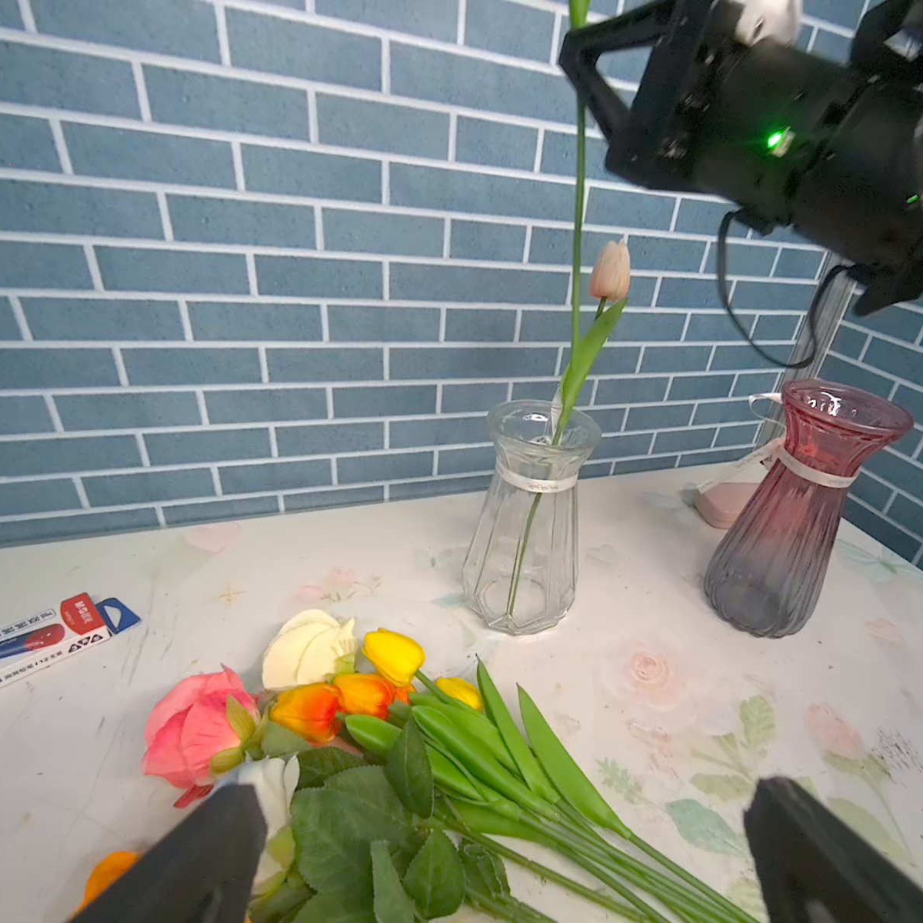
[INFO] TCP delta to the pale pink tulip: right: 0.082 m, up: 0.054 m and forward: 0.362 m
